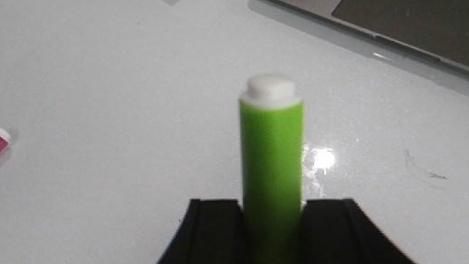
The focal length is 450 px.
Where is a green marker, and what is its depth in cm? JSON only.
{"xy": [270, 106], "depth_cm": 9.3}
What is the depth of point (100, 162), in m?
0.318
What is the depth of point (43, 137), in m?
0.333
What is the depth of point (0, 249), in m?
0.286
